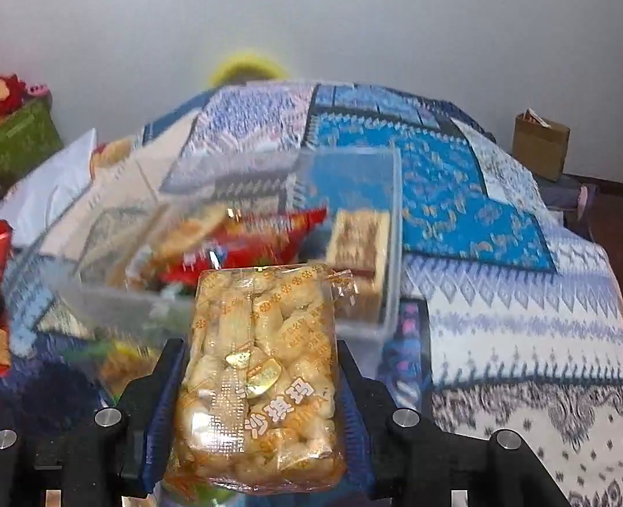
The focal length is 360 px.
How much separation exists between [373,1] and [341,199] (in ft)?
3.522

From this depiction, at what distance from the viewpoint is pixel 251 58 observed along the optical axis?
3.886 ft

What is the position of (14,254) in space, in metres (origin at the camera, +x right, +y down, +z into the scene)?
(-0.704, -0.002, 0.641)

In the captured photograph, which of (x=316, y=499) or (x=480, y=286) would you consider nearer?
(x=316, y=499)

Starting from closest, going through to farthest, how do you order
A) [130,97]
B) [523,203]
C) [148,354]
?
[148,354] → [523,203] → [130,97]

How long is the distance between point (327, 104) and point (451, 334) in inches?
14.91

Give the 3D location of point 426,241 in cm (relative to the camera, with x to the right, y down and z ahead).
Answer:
(9.9, -1.0, 29.7)

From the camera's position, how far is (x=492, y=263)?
0.284 meters

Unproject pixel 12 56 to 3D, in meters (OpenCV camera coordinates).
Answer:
(-1.380, -0.991, 1.073)

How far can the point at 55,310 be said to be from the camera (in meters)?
0.296

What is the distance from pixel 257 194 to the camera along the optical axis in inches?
14.24

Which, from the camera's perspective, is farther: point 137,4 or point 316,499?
point 137,4

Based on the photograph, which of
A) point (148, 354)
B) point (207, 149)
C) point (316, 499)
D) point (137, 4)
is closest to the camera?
point (316, 499)

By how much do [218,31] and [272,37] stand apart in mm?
204

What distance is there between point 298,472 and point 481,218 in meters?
0.305

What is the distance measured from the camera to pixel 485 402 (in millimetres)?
193

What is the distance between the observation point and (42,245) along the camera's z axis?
1.238ft

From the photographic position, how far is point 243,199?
14.22 inches

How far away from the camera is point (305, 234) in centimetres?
27.7

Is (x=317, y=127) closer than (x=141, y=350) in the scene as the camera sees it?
No

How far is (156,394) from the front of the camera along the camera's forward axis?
81 millimetres

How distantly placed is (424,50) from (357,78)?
28.1 cm

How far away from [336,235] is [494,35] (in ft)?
4.260
